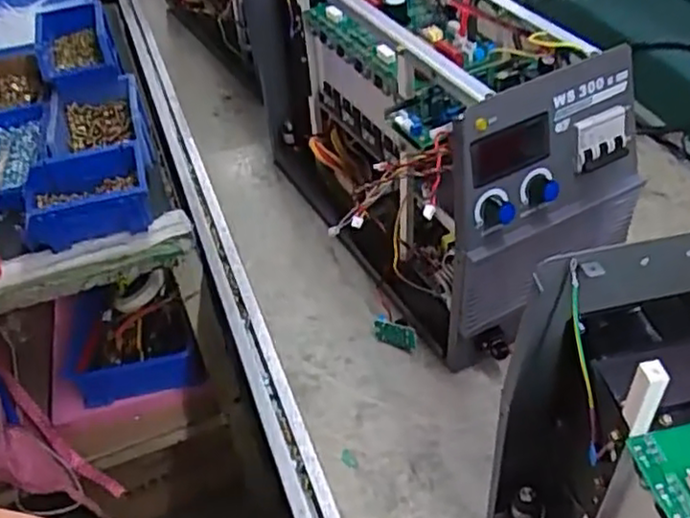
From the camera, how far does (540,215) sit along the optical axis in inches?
23.94

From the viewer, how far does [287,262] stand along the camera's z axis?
2.816 feet

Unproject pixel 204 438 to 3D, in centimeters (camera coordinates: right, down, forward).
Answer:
(-26.8, 34.3, 130.6)

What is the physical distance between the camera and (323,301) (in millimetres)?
807

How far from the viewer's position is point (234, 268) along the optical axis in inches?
34.26

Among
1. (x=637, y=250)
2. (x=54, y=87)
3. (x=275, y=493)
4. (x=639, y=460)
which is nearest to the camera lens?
(x=639, y=460)

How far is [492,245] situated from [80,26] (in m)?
0.824

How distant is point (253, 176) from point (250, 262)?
170mm

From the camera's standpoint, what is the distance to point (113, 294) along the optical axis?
1240 millimetres

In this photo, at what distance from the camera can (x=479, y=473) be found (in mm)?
632

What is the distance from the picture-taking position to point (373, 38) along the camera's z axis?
0.714 m

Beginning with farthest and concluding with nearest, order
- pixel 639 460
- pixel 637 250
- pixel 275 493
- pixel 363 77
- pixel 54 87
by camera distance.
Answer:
pixel 275 493, pixel 54 87, pixel 363 77, pixel 637 250, pixel 639 460

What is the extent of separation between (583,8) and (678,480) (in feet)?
3.716

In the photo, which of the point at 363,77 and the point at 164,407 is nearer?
the point at 363,77

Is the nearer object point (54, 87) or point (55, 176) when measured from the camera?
point (55, 176)

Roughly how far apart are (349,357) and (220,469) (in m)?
0.704

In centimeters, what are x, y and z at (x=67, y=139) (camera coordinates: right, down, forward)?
(-38.8, -16.7, 95.6)

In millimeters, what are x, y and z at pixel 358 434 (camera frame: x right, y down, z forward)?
(14, 172, 674)

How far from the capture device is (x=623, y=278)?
0.431 meters

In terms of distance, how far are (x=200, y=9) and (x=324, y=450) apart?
83.3 centimetres

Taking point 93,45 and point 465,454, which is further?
point 93,45

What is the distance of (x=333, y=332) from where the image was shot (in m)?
0.772

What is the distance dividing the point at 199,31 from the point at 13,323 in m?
0.648
